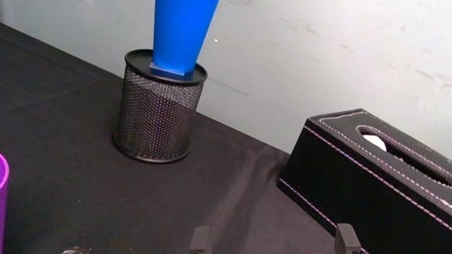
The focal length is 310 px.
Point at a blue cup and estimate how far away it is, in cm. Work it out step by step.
Position in the image: (185, 5)
Opposite edges: (155, 25), (208, 27)
Apparent span = sqrt((208 - 155)**2 + (27 - 25)**2) = 53 px
Physical span ~ 5.2 cm
Distance from the camera = focal length * physical span / apparent span = 310 * 5.2 / 53 = 30.4 cm
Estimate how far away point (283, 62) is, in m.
0.656
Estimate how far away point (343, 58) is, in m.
0.612
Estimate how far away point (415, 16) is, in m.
0.545
